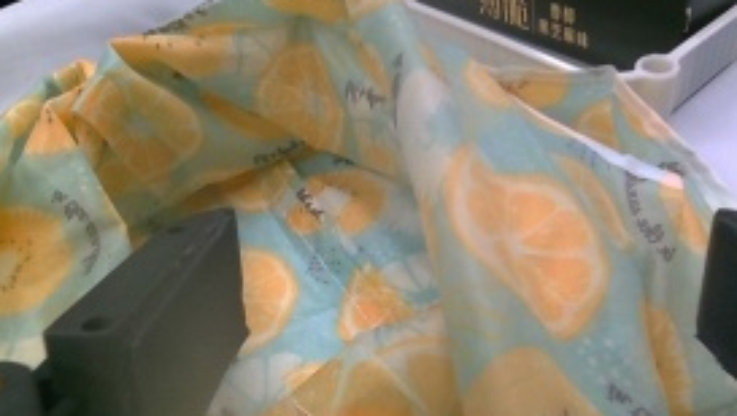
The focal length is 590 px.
quick q: the patterned bag at x=387, y=284 under 10 cm from the cam? (yes/no)
(Use 'none' if it's out of view.)
=> no
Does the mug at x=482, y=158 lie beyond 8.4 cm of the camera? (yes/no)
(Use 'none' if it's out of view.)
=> none
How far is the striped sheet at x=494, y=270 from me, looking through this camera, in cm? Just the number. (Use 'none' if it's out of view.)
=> none
